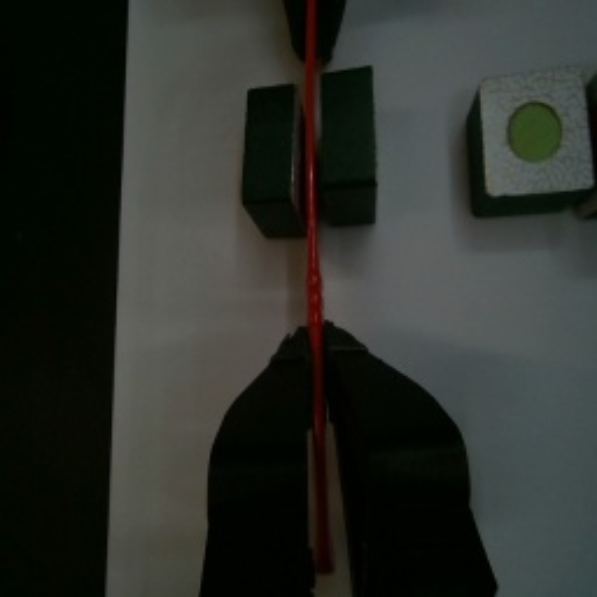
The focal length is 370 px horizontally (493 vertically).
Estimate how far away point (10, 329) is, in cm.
17.4
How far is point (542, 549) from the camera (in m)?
0.127
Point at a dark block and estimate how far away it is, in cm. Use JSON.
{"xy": [348, 164], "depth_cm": 12.1}
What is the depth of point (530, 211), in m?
0.136
